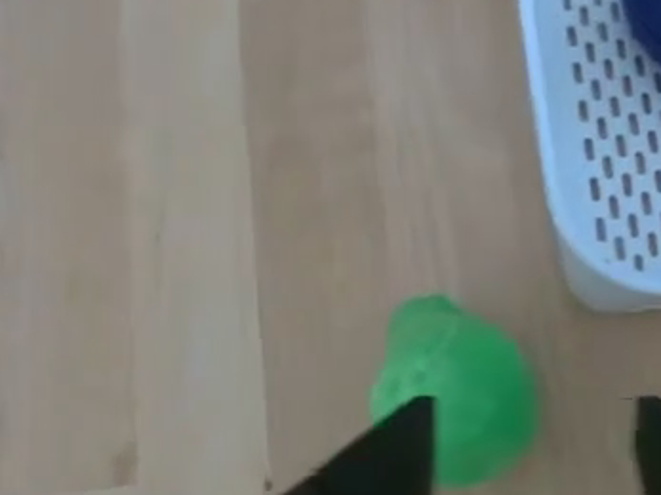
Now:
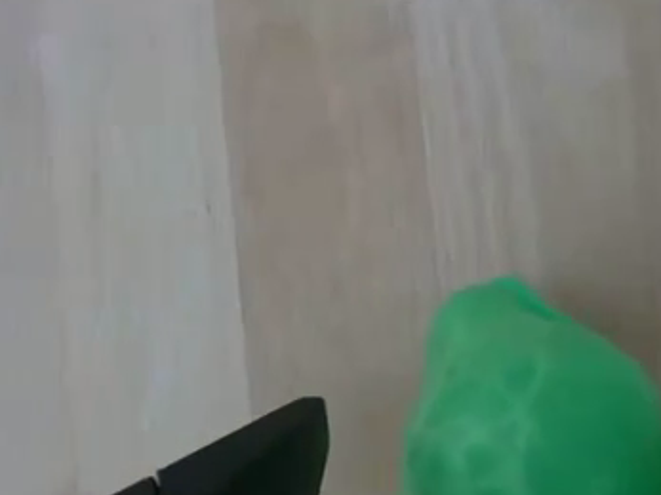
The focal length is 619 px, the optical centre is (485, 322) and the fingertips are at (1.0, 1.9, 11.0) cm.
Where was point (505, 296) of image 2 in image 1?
[432, 303]
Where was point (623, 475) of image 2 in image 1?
[499, 399]
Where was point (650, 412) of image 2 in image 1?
[518, 368]
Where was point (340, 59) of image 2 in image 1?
[329, 161]
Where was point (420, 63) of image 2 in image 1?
[379, 164]
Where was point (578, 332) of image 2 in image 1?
[476, 323]
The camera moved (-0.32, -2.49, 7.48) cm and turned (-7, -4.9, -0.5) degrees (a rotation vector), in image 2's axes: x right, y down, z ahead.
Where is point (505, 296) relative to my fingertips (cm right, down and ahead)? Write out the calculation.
Match in image 1: (432, 303)
Lens distortion: small
Without the rotation = (432, 303) rotated by (7, 4.9, 0.5) degrees = (485, 227)
Disparity in y = 227 - 296 = -69 px
Pixels from centre = 227 - 322 = -95 px
Depth = (focal length * move down - pixels from centre * move ahead) / disparity = (619 * (-2.49) - (-95) * 7.48) / (-69) = (-1541.31 - (-710.6)) / (-69) = -830.71 / (-69) = 12.0 cm
Right of the camera = (x - centre x) * depth / focal length = (505 - 485) * 12.0 / 619 = 0.4 cm
Down from the camera = (y - centre y) * depth / focal length = (296 - 322) * 12.0 / 619 = -0.5 cm
Offset = (right, down, depth) - fingertips = (0.4, -0.5, 12.0) - (1.0, 1.9, 11.0) = (-0.6, -2.4, 1.0) cm
Would closing now pinch that exact spot? no
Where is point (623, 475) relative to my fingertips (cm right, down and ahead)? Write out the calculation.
Match in image 1: (499, 399)
Lens distortion: small
Without the rotation = (499, 399) rotated by (7, 4.9, 0.5) degrees = (552, 324)
Disparity in y = 324 - 475 = -151 px
Pixels from centre = 324 - 322 = 2 px
Depth = (focal length * move down - pixels from centre * move ahead) / disparity = (619 * (-2.49) - 2 * 7.48) / (-151) = (-1541.31 - 14.96) / (-151) = -1556.27 / (-151) = 10.3 cm
Right of the camera = (x - centre x) * depth / focal length = (623 - 485) * 10.3 / 619 = 2.3 cm
Down from the camera = (y - centre y) * depth / focal length = (475 - 322) * 10.3 / 619 = 2.5 cm
Offset = (right, down, depth) - fingertips = (2.3, 2.5, 10.3) - (1.0, 1.9, 11.0) = (1.3, 0.6, -0.7) cm
Would closing now pinch that exact spot? yes
